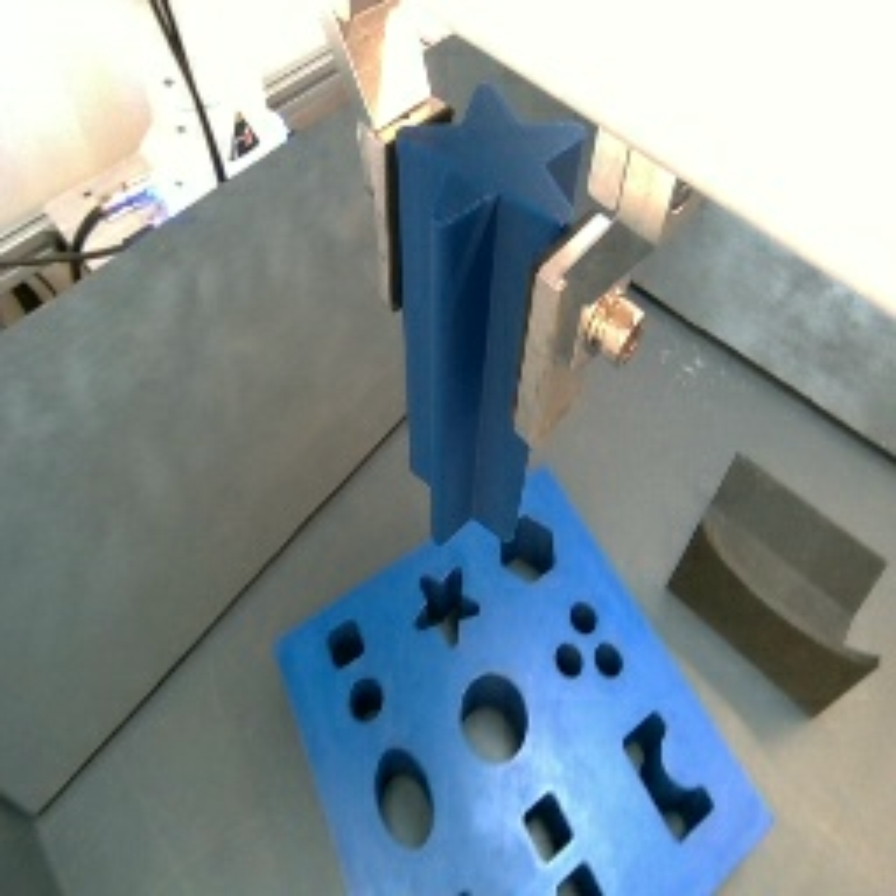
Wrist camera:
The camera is 40.2 centimetres above the table.
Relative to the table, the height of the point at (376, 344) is 5.1 centimetres.
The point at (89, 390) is 12.6 centimetres above the table.
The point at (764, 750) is 0.0 centimetres above the table.
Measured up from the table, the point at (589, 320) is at 33.0 centimetres.
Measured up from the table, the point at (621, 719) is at 5.0 centimetres.
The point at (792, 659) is 3.2 centimetres above the table.
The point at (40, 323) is 15.8 centimetres above the table.
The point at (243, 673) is 0.0 centimetres above the table.
